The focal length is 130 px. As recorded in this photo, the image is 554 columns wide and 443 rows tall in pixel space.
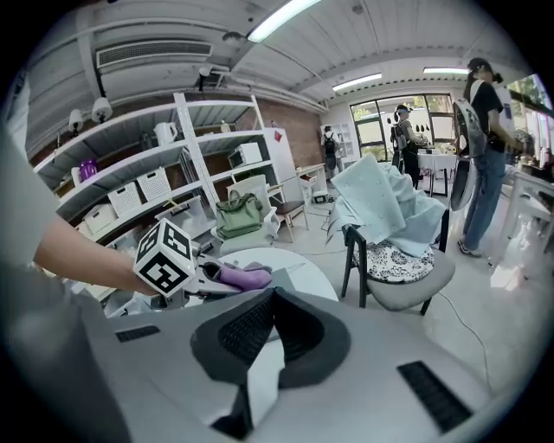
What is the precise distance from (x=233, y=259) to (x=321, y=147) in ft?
15.984

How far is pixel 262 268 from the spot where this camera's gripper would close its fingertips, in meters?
0.201

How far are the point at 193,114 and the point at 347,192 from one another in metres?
1.792

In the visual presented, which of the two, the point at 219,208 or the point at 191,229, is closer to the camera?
the point at 191,229

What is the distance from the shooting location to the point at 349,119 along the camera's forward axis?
340.7 cm

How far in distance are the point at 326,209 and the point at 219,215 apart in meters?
1.810

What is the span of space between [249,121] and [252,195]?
183.3cm

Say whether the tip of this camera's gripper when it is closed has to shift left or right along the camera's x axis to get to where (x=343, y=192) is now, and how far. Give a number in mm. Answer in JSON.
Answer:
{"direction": "right", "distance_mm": 323}

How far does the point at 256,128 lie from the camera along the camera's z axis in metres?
1.605

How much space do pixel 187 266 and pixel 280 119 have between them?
352.1cm

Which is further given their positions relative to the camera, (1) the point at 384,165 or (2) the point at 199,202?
(2) the point at 199,202

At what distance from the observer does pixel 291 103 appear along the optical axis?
2.678 m

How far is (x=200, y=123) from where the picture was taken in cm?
136.7

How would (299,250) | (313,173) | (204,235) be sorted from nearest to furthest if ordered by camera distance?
(204,235) < (299,250) < (313,173)

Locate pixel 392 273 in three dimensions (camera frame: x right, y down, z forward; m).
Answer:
(0.440, 0.191, 0.383)

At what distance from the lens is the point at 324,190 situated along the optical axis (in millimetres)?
2640

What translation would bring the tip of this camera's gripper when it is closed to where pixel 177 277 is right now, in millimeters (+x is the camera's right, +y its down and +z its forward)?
(-125, 18, 36)

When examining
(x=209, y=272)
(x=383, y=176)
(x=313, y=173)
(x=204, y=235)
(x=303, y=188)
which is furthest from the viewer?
(x=313, y=173)

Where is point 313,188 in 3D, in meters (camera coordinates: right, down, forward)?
(0.838, -0.813, 2.856)

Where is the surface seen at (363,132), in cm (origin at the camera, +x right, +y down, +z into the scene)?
(308.5, -326.8, 361.2)

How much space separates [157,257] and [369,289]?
60.3 cm

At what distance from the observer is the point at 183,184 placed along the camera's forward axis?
148.3 cm

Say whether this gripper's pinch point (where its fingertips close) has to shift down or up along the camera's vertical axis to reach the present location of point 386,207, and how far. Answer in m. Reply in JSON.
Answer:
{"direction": "up", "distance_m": 0.129}

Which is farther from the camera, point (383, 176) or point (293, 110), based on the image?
point (293, 110)

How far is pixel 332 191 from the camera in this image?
3.189 metres

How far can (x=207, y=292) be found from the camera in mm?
186

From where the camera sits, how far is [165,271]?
13.3 cm
